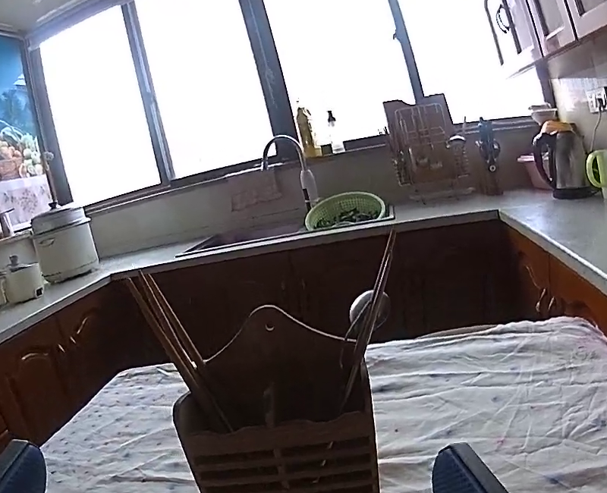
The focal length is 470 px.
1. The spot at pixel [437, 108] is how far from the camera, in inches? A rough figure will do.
73
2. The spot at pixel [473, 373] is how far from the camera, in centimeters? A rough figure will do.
56
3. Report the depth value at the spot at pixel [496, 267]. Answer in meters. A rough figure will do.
1.43
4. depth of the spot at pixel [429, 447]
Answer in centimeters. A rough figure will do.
43
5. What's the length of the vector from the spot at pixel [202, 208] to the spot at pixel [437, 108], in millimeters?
1179
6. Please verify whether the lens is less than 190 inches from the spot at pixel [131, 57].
Yes.
